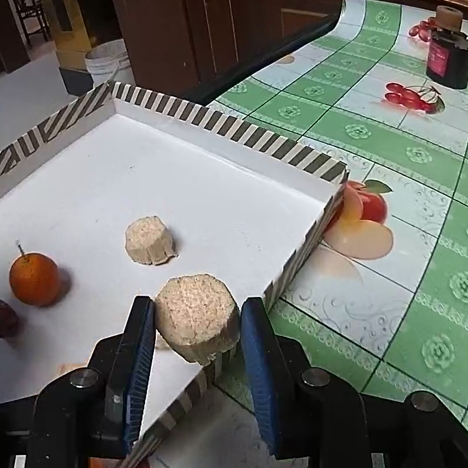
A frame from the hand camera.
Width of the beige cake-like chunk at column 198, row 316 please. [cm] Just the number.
2.7
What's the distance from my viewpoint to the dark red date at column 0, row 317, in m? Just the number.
0.186
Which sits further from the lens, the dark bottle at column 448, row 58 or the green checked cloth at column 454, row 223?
dark bottle
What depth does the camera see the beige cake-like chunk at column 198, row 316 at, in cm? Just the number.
11.5
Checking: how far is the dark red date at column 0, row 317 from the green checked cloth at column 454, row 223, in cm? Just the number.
30.0
